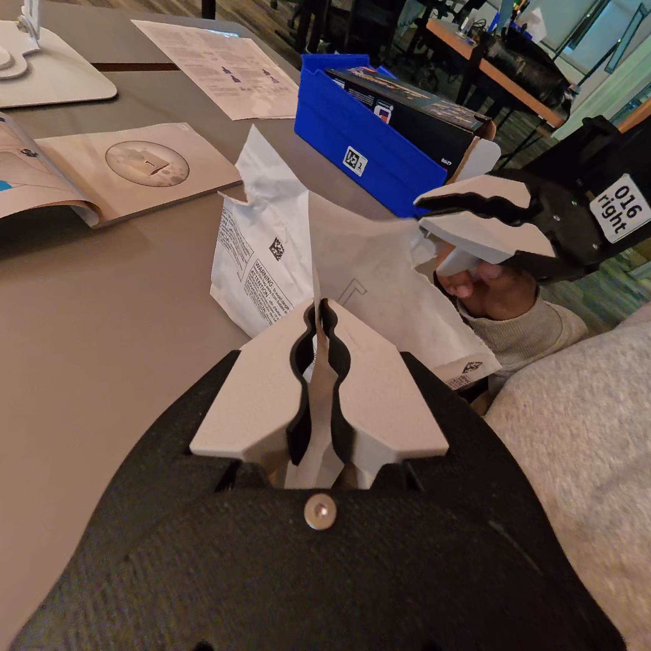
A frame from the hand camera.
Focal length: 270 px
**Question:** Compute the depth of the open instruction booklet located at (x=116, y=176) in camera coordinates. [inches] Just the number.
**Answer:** 11.9

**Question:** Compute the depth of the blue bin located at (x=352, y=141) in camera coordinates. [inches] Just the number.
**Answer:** 17.2

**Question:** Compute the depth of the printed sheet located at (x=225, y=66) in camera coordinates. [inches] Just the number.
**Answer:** 20.3

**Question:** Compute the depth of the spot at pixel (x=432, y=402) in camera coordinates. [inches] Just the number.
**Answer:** 3.0

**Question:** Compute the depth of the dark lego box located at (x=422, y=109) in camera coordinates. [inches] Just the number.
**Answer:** 16.1

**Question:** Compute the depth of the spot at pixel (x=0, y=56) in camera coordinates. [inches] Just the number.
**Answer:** 12.4

